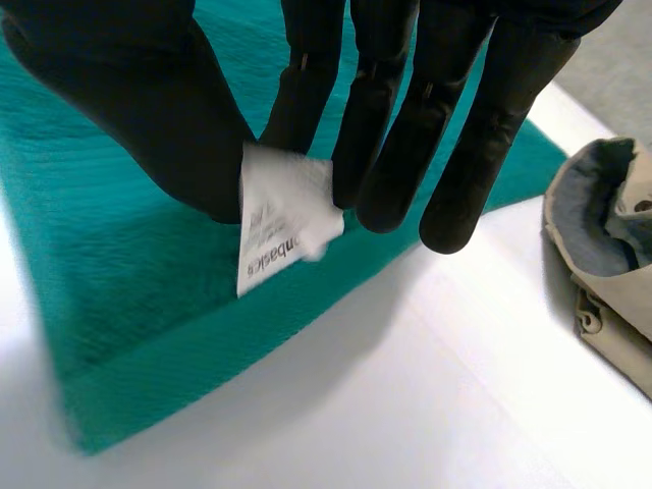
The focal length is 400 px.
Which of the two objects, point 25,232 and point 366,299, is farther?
point 366,299

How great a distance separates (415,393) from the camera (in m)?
0.150

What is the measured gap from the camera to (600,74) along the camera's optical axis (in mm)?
532

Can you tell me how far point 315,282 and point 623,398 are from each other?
0.169 metres

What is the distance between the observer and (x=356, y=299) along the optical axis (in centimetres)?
16.3

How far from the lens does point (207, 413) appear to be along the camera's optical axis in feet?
0.377

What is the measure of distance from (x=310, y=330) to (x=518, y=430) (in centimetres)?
9.5

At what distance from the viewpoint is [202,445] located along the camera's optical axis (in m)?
0.110

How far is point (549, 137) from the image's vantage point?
1.288ft

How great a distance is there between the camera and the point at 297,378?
0.133 meters

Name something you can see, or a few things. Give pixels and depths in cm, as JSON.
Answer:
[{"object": "towel", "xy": [92, 245], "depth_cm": 13.1}]

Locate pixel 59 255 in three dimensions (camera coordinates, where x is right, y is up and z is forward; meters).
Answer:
(-0.083, -0.004, 0.125)

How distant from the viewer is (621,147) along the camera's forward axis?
277 mm

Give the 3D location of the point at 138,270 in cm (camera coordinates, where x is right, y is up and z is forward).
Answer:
(-6.1, -1.0, 13.3)

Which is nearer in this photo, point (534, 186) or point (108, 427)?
point (108, 427)

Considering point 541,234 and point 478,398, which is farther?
point 541,234

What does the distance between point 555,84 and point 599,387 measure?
511 mm

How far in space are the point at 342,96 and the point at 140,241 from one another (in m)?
0.171
